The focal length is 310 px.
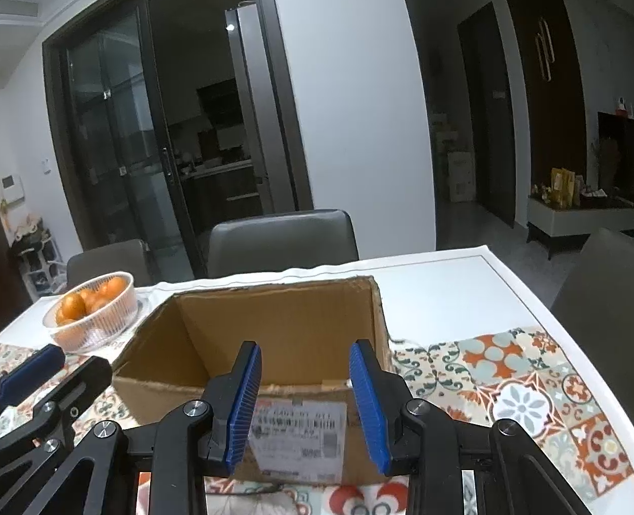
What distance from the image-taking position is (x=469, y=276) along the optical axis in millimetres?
549

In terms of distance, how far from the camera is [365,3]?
105.2 centimetres

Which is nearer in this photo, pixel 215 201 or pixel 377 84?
pixel 377 84

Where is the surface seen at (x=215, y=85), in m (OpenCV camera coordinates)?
(-1.153, -1.998, 3.074)

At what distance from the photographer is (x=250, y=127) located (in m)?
1.58

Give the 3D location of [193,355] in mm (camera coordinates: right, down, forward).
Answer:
(-153, 121, 352)

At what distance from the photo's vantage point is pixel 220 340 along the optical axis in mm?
350

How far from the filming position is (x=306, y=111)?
1.29 meters

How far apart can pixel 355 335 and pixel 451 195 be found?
11.043ft

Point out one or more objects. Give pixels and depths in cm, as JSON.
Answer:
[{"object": "counter", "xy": [452, 293], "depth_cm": 51.0}, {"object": "white label", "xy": [298, 434], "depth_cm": 19.6}]

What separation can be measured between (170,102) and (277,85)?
2.69 m

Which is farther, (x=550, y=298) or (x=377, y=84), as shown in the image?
(x=550, y=298)

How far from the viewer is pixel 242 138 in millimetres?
3442

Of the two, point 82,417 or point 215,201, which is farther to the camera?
point 215,201

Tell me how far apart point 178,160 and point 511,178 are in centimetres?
371.2

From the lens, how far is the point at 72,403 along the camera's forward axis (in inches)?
3.77

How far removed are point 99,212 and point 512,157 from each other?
10.802ft

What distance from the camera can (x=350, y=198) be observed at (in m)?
1.45
